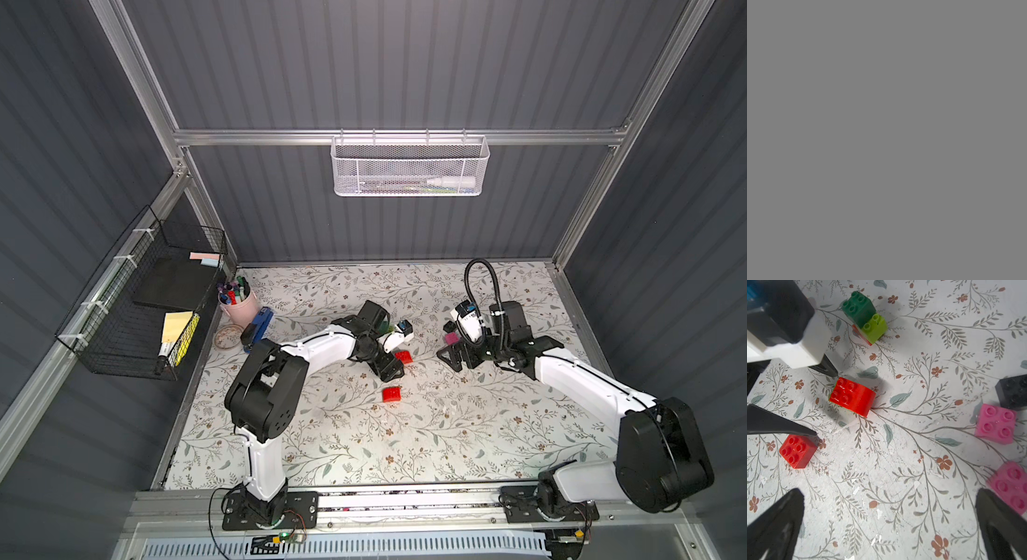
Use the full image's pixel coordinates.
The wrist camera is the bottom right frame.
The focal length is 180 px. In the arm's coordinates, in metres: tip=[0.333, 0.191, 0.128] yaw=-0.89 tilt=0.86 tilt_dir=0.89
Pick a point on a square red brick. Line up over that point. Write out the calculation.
Square red brick: at (797, 451)
Going straight down, the gripper lands at: (917, 485)
Offset right in the image ≈ -0.152 m
Offset up in the image ≈ 0.034 m
Image right, in the arm's axes = (cos(yaw), sin(yaw)) = (cos(-0.89), sin(-0.89)) = (0.629, -0.777)
Image up, in the arm's axes = (-sin(yaw), cos(yaw)) = (0.777, 0.629)
Move = offset right × image right + offset up × image up = -0.152 × (0.629, -0.777) + 0.034 × (0.777, 0.629) = (-0.069, 0.139) m
New position = tip + move = (0.333, 0.191) + (-0.069, 0.139) = (0.264, 0.330) m
Length of the move = √((-0.069)² + 0.139²) = 0.155 m
Already lined up (within 0.02 m)? 0.155 ≥ 0.02, so no
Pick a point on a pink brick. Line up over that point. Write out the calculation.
Pink brick: at (1014, 490)
Going straight down, the gripper lands at: (917, 485)
Offset right in the image ≈ 0.090 m
Offset up in the image ≈ -0.001 m
Image right, in the arm's axes = (cos(yaw), sin(yaw)) = (cos(-0.89), sin(-0.89)) = (0.629, -0.777)
Image up, in the arm's axes = (-sin(yaw), cos(yaw)) = (0.777, 0.629)
Move = offset right × image right + offset up × image up = 0.090 × (0.629, -0.777) + (-0.001) × (0.777, 0.629) = (0.056, -0.071) m
New position = tip + move = (0.333, 0.191) + (0.056, -0.071) = (0.389, 0.120) m
Length of the move = √(0.056² + (-0.071)²) = 0.090 m
Already lined up (within 0.02 m)? 0.090 ≥ 0.02, so no
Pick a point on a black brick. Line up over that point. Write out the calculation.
Black brick: at (1018, 392)
Going straight down, the gripper lands at: (917, 485)
Offset right in the image ≈ 0.111 m
Offset up in the image ≈ 0.086 m
Image right, in the arm's axes = (cos(yaw), sin(yaw)) = (cos(-0.89), sin(-0.89)) = (0.629, -0.777)
Image up, in the arm's axes = (-sin(yaw), cos(yaw)) = (0.777, 0.629)
Move = offset right × image right + offset up × image up = 0.111 × (0.629, -0.777) + 0.086 × (0.777, 0.629) = (0.137, -0.032) m
New position = tip + move = (0.333, 0.191) + (0.137, -0.032) = (0.470, 0.159) m
Length of the move = √(0.137² + (-0.032)²) = 0.141 m
Already lined up (within 0.02 m)? 0.141 ≥ 0.02, so no
